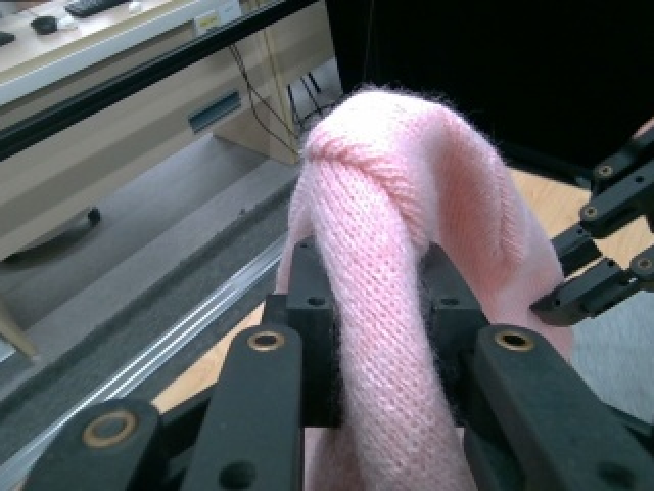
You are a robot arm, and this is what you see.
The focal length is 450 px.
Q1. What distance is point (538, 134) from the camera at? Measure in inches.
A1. I'd estimate 58.3 inches.

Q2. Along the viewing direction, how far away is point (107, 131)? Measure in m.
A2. 1.239 meters from the camera.

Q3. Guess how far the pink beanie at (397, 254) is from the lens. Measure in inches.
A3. Maybe 3.4 inches.

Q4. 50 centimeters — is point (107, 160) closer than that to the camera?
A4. no

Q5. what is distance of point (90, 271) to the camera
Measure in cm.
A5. 155.4 centimeters from the camera.

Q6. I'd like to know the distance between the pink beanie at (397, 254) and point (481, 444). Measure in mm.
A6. The distance is about 35 millimeters.

